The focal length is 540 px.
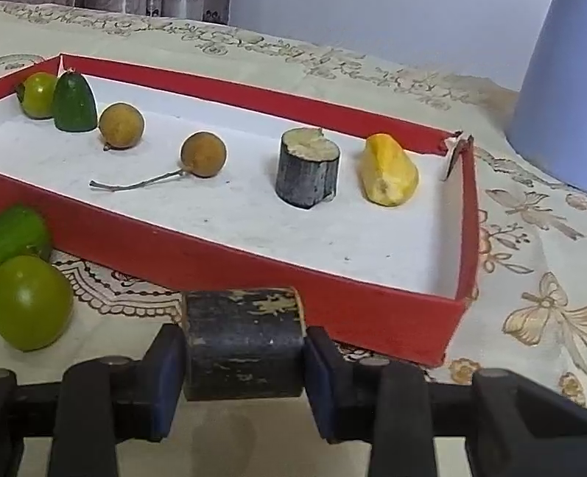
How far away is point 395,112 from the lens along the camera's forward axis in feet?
1.634

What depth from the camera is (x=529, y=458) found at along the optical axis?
0.208 ft

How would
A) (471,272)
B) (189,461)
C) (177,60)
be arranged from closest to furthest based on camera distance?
(189,461) < (471,272) < (177,60)

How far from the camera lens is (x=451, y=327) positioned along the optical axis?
0.696 ft

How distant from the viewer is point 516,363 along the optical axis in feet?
0.771

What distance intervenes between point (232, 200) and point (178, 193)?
0.103ft

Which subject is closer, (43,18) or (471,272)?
(471,272)

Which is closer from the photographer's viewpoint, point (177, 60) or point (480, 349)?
point (480, 349)

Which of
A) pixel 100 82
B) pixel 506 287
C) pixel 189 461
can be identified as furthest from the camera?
pixel 100 82

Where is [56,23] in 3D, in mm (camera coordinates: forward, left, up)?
(596, 290, 264)

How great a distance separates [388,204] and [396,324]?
0.128 m

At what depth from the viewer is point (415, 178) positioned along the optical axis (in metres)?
0.337

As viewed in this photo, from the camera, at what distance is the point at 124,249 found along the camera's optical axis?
229mm

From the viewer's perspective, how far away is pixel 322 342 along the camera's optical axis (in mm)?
123

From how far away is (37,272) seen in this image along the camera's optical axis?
19.2 cm

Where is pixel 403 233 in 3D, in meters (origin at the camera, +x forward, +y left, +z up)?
(0.310, -0.063, 0.002)

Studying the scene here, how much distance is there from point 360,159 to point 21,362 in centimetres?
26.0

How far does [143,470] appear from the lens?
0.165m

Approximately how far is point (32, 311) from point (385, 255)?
179 mm

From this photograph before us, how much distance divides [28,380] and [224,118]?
256 millimetres

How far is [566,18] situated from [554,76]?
0.052 metres

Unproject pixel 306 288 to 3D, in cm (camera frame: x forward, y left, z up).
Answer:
(21.4, -0.5, -1.9)

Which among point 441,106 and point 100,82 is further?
point 441,106
